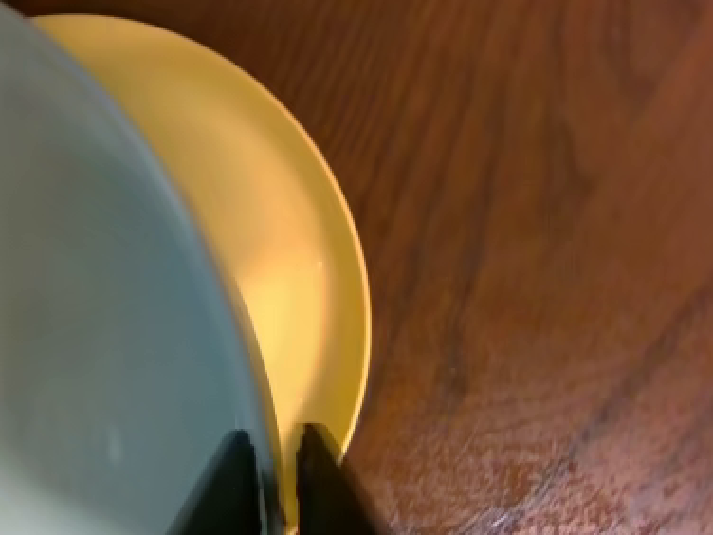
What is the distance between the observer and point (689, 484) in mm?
199

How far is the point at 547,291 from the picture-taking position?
0.197 metres

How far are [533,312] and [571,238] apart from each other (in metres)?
0.025

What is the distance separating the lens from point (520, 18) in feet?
0.650

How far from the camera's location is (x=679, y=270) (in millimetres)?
199

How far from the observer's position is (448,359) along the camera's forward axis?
0.195m

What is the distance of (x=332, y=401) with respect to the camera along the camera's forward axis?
18.9 cm

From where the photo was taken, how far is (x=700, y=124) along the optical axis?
20.1 cm

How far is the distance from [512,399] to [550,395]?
0.037 ft

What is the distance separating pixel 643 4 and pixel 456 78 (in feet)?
0.198

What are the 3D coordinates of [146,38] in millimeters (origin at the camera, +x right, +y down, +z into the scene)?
(-65, -71, 181)

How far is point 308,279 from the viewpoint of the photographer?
0.189 metres

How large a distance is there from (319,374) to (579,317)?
8.0 centimetres

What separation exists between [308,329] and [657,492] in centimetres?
11.3

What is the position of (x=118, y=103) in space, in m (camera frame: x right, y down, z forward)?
(-0.073, -0.051, 0.180)

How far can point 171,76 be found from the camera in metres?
0.183

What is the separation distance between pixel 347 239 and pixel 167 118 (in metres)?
0.068

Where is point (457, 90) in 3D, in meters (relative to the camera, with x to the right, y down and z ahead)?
(0.031, -0.055, 0.197)
